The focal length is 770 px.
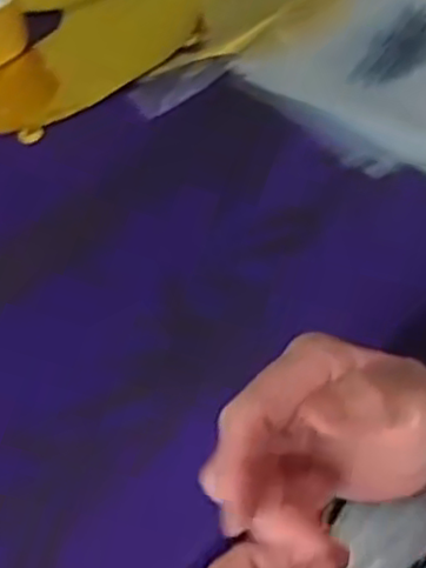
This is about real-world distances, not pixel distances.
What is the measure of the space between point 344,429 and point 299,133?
345 millimetres

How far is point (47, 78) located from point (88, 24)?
6.5cm

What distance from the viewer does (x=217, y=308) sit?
549mm

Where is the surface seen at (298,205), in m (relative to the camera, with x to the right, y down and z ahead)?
(0.064, -0.060, 0.560)

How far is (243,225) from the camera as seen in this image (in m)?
0.562

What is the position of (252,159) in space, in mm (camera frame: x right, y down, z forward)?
(31, -96, 575)

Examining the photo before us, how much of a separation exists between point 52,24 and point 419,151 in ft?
1.254

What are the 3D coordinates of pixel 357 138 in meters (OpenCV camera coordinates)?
(0.111, -0.113, 0.572)

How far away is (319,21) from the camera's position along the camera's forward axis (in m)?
0.660

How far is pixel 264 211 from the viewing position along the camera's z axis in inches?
22.12

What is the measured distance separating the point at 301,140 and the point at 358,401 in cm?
33.2

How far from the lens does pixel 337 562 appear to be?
355 mm

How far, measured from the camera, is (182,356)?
0.524m

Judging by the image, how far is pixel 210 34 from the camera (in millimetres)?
653

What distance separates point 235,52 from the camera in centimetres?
63.5

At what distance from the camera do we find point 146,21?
0.716m

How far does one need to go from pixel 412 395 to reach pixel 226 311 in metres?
0.261

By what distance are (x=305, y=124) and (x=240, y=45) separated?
0.353 ft
